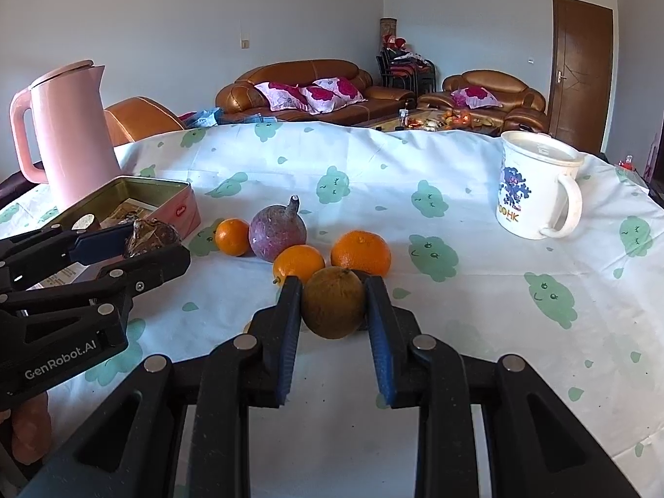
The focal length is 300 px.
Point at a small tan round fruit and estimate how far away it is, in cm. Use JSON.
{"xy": [333, 294], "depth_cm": 10.7}
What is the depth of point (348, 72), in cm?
337.5
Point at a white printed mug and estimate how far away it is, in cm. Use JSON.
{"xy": [540, 167], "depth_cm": 23.1}
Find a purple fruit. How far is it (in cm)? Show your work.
Pixel: (277, 228)
Endpoints: (249, 243), (302, 221)
Size in pixels = sqrt((302 - 249)^2 + (243 - 221)^2) = 57 px
True size ≈ 4.8 cm
Depth = focal length * true size / size in pixels = 300 * 4.8 / 57 = 25.3 cm
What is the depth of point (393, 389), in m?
0.062
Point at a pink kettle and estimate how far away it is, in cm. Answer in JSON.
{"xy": [73, 171], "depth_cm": 32.6}
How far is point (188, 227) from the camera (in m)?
0.300
